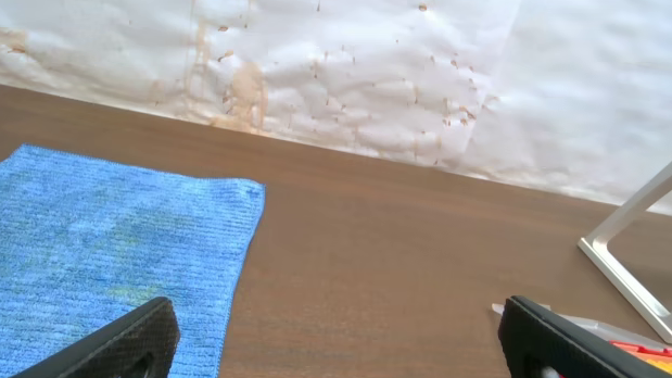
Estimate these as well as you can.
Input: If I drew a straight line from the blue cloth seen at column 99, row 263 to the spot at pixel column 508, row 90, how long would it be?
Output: About 61.9 cm
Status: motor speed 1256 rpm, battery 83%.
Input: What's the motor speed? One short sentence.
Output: The motor speed is 1256 rpm.
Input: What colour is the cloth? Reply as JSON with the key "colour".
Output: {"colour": "blue"}
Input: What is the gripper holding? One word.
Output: Nothing
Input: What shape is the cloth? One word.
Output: Rectangular
